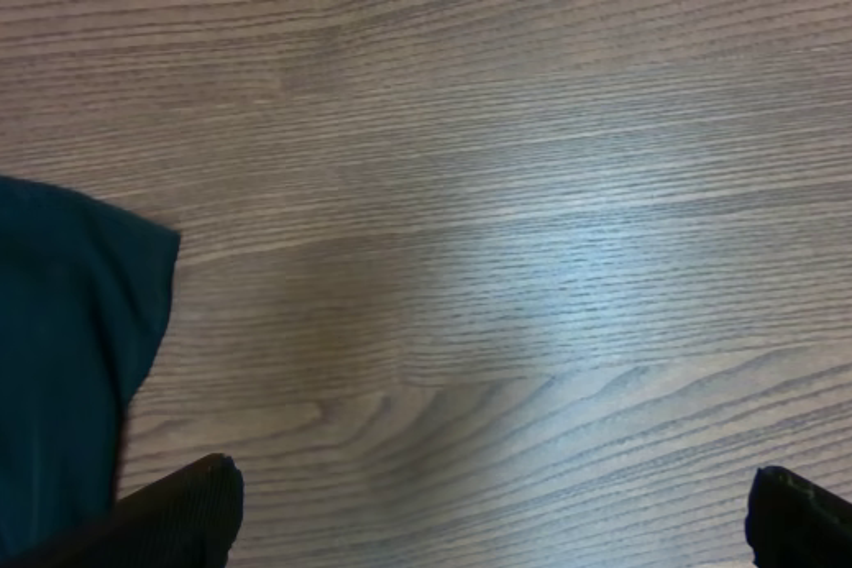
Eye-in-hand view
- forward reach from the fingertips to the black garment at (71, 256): 19 centimeters
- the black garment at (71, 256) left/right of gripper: left
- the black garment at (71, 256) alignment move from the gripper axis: left 23 centimeters, down 3 centimeters
